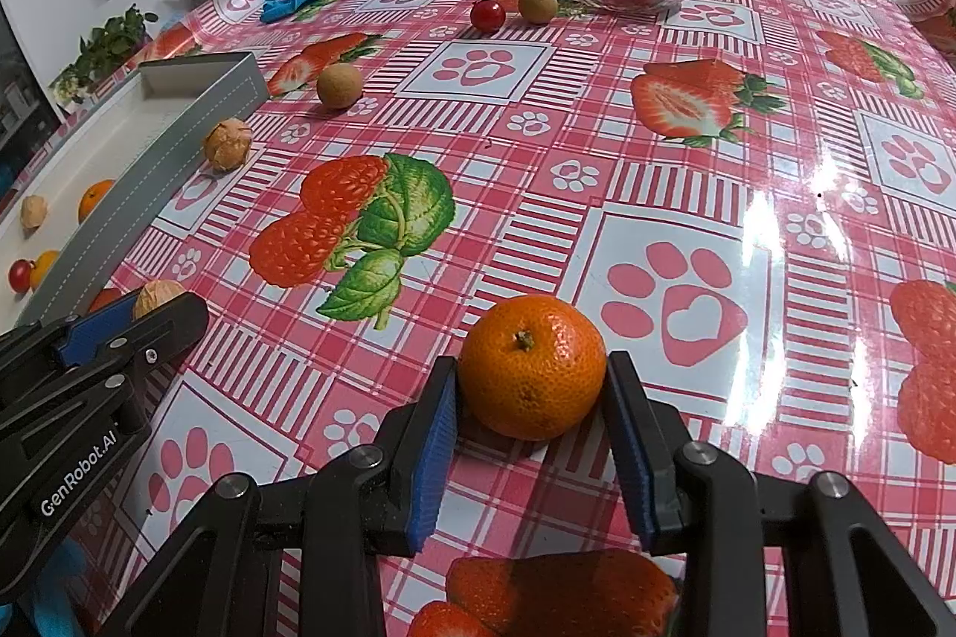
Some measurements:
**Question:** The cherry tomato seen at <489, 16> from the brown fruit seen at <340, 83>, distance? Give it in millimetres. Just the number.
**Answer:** 106

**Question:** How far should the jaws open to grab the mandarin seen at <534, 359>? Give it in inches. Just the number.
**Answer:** 1.4

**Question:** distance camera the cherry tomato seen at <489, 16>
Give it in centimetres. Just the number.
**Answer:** 26.3

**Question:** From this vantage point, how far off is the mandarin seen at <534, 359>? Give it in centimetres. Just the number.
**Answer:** 10.3

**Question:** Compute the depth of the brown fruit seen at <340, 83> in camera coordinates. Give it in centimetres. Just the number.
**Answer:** 22.0

